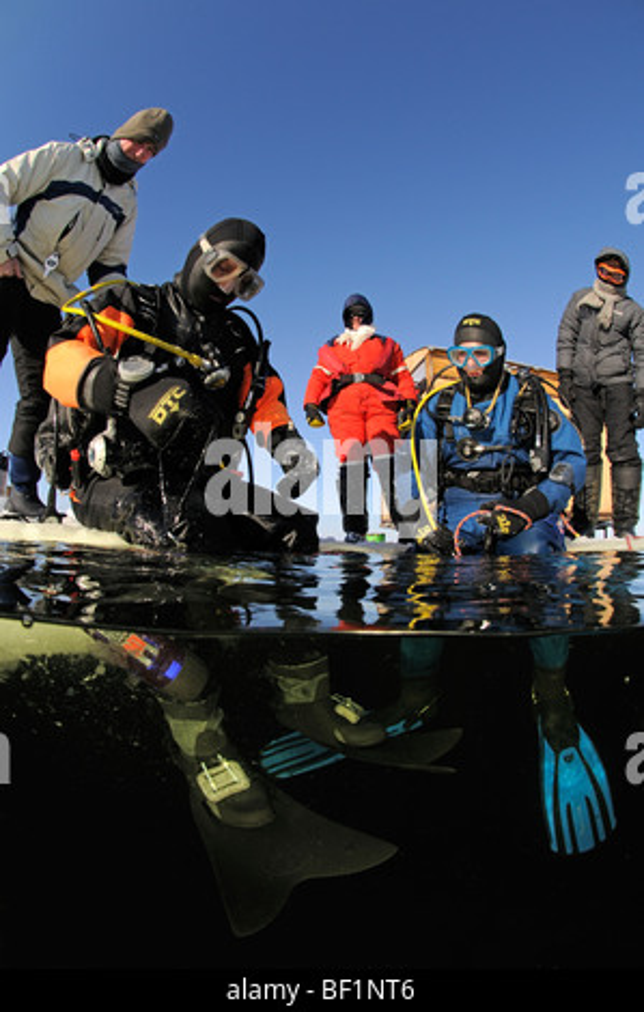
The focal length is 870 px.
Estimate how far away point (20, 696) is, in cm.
172.7
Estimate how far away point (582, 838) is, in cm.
171.2
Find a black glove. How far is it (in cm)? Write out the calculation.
Location: (294, 461)
Edges: (285, 425), (298, 498)
Apparent size = √((298 - 285)² + (498 - 425)²) = 74 px
True size ≈ 22.6 cm
Depth = focal length · true size / apparent size = 870 · 22.6 / 74 = 265.7 cm
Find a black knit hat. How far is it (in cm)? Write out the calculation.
Location: (147, 128)
Edges: (113, 134), (173, 125)
Apparent size = √((173 - 113)² + (134 - 125)²) = 61 px
True size ≈ 19.9 cm
Depth = focal length · true size / apparent size = 870 · 19.9 / 61 = 283.8 cm
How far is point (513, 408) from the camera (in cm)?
336.3
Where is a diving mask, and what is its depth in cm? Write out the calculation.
Location: (231, 272)
Edges: (201, 246), (257, 293)
Apparent size = √((257 - 201)² + (293 - 246)²) = 73 px
True size ≈ 20.4 cm
Depth = focal length · true size / apparent size = 870 · 20.4 / 73 = 243.1 cm
